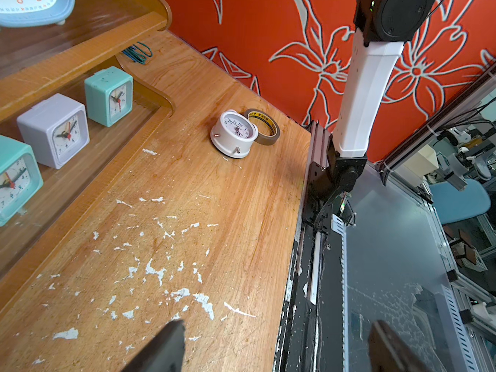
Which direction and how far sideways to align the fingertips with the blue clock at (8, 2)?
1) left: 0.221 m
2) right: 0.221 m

1)

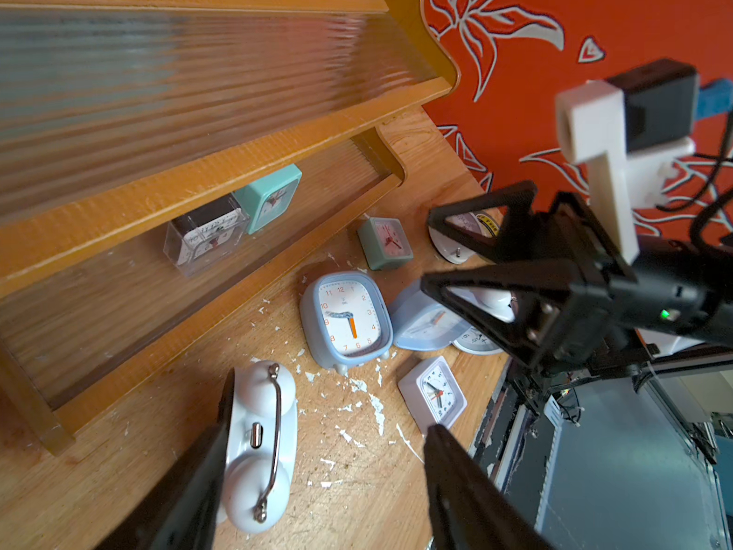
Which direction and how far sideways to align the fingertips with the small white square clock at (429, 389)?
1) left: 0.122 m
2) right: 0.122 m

2)

